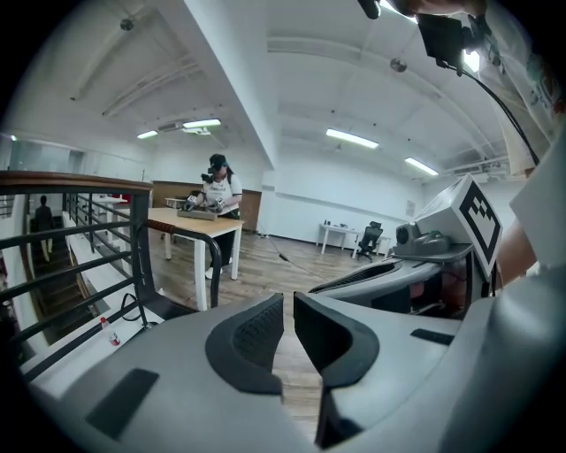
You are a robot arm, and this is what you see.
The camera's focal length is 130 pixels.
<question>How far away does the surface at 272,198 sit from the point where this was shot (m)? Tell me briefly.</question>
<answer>It's about 4.15 meters away.</answer>
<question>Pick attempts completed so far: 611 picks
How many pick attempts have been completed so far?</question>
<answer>611 picks</answer>
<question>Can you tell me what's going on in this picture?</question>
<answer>A fisheye view past a gripper's dark jaws shows a bright white room with a wooden floor, where someone stands working at a table near a railing and stairs.</answer>
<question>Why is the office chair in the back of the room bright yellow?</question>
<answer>The office chair at the back is actually black, not yellow.</answer>
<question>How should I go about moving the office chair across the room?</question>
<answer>Hold it by the backrest and roll it slowly, keeping clear of anything lying on the floor.</answer>
